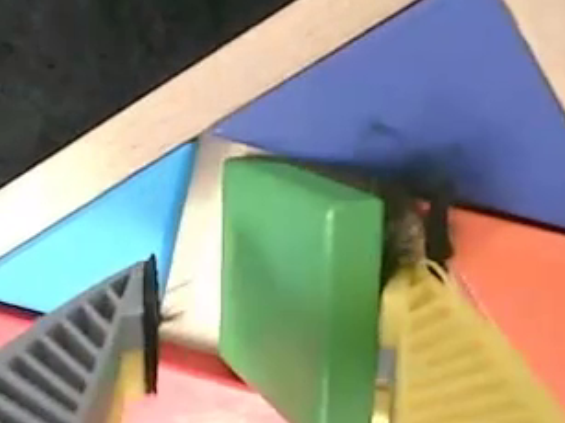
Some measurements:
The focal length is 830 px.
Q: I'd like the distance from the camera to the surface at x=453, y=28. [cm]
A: 12.8
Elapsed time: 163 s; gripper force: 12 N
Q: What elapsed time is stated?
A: The stated elapsed time is 163 s.
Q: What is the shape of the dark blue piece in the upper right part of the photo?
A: The dark blue piece appears to be triangular.
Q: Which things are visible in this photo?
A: The photo shows a green block, light blue, dark blue and red pieces, a pale wooden frame, a dark surface, and a grey and a yellow gripper finger.
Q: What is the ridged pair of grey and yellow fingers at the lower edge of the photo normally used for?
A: Gripping and holding objects
